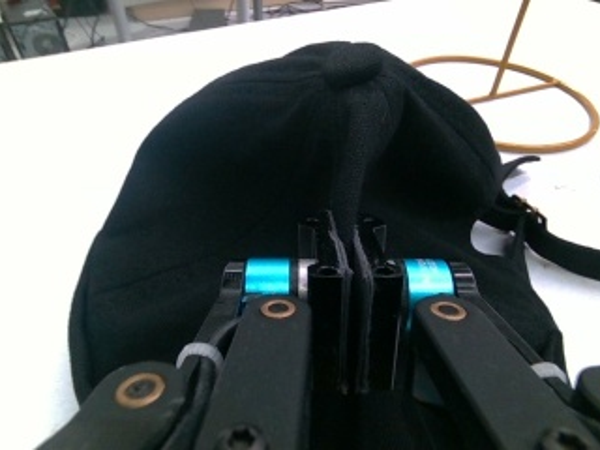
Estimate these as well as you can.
So how far is pixel (89,173) from pixel (252,222) in inches? Reply in plain English.
Roughly 5.4 inches in a straight line.

Find the rounded black cap. Give the pixel, then the depth in inches.
(276,177), 6.3 inches

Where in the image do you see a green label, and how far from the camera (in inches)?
The camera can't see the green label from here.

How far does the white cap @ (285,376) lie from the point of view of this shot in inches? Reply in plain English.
I'd need a view that shows the white cap, and this one doesn't.

